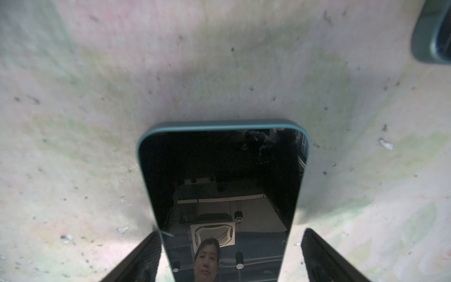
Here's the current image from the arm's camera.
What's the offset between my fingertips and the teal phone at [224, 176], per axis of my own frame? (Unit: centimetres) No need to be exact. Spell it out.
zero centimetres to the left, then four centimetres up, then zero centimetres back
